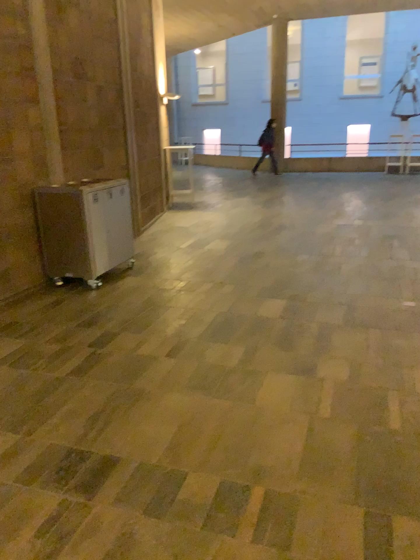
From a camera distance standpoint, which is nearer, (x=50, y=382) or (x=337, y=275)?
(x=50, y=382)

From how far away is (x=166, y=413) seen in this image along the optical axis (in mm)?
2617

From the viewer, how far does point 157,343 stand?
3479 millimetres

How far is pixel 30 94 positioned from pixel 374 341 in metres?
3.88

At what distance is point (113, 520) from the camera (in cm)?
190

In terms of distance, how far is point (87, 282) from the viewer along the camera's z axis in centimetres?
477

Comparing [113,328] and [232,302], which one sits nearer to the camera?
[113,328]

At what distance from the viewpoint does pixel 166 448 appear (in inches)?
91.6

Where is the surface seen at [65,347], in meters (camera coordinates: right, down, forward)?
(-1.07, 0.55, 3.46)

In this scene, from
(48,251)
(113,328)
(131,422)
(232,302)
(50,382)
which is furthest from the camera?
(48,251)

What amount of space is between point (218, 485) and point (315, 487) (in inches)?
16.7

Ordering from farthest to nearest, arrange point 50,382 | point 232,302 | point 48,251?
point 48,251, point 232,302, point 50,382

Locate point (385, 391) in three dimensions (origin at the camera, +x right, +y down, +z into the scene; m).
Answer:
(1.05, 0.70, 2.79)

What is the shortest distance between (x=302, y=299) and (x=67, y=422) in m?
2.44

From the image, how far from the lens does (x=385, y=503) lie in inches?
77.0

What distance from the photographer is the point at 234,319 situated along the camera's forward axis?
389 centimetres

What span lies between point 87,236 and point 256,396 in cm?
255

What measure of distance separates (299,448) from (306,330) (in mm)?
1450

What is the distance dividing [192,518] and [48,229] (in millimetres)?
3413

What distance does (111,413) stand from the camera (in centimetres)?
263

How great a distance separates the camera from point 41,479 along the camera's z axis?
214 cm

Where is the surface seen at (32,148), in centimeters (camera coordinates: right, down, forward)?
(-177, -125, 467)
